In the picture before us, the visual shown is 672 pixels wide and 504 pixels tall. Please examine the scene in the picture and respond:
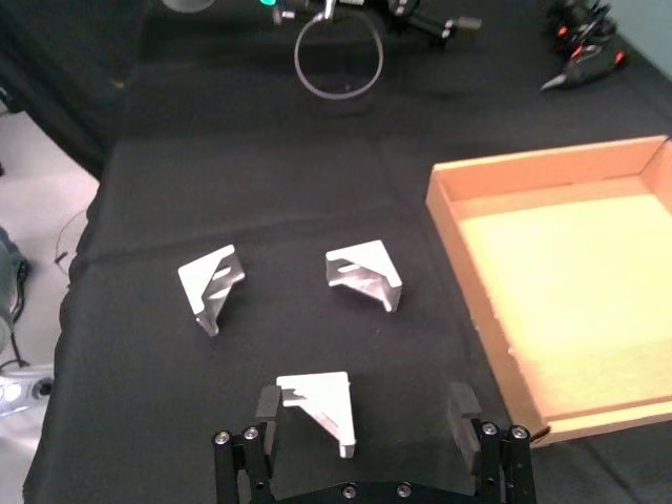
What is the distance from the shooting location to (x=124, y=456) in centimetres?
24.0

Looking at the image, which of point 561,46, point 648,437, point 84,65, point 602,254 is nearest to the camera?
point 648,437

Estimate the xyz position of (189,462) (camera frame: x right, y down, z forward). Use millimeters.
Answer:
(-85, 122, 238)

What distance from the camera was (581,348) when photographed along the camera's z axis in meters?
0.275

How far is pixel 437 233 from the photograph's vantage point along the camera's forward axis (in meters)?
0.330

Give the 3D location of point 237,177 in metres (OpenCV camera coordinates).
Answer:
(-0.087, -0.067, 0.367)

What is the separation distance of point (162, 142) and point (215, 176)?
0.250ft

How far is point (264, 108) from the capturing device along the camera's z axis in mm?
423

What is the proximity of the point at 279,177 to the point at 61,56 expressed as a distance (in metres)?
0.826

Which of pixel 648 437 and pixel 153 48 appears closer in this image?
pixel 648 437

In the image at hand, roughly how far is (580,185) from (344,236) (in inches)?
8.45

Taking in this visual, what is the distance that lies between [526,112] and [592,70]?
0.095 metres

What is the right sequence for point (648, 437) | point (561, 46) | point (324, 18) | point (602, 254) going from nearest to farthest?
point (648, 437) → point (602, 254) → point (324, 18) → point (561, 46)

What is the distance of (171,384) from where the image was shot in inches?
10.37

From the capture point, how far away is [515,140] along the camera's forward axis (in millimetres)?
397

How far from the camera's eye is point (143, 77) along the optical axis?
458 mm

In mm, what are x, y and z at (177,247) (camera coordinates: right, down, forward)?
(-124, -4, 325)

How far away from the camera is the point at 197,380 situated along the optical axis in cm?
26.5

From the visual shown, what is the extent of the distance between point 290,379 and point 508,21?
1.740 feet

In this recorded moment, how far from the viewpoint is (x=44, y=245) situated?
1196 millimetres

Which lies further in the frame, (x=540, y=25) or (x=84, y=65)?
(x=84, y=65)

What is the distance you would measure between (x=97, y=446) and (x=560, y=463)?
10.66 inches

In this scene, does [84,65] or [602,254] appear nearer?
[602,254]
